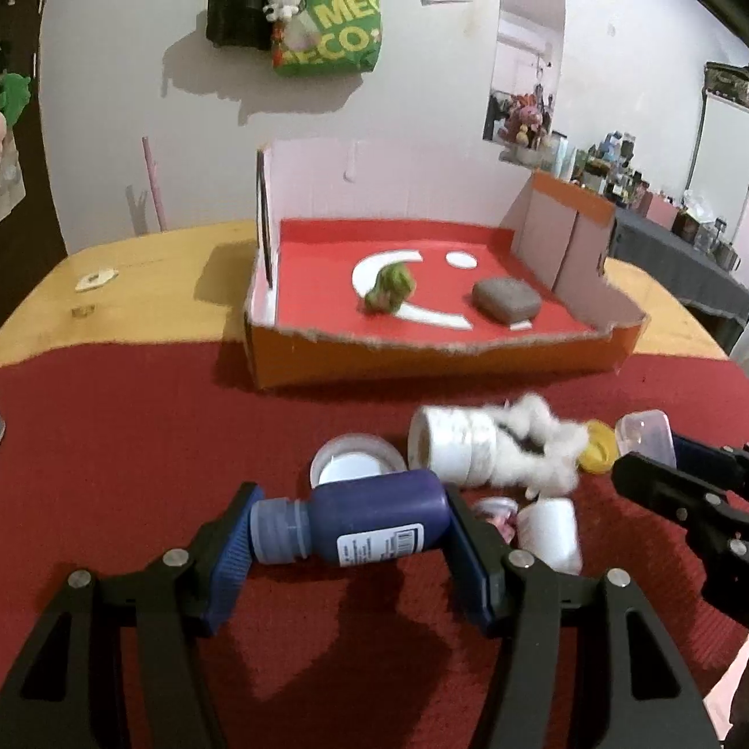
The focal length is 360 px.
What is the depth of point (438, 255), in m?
0.322
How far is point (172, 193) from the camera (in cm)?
104.8
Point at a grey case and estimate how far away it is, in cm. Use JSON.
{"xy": [506, 298], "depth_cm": 24.0}
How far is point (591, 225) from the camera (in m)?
0.229
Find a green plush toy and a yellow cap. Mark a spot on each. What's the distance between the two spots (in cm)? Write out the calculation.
Green plush toy: at (389, 287), depth: about 22.7 cm
Yellow cap: at (601, 453), depth: about 15.8 cm
Offset across the image: about 15.3 cm
Depth offset = 22.7 - 15.8 = 6.9 cm
Distance = sqrt(offset across the image^2 + depth offset^2) = sqrt(15.3^2 + 6.9^2) = 16.8 cm
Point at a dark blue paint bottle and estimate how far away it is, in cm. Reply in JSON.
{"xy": [354, 522], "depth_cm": 9.1}
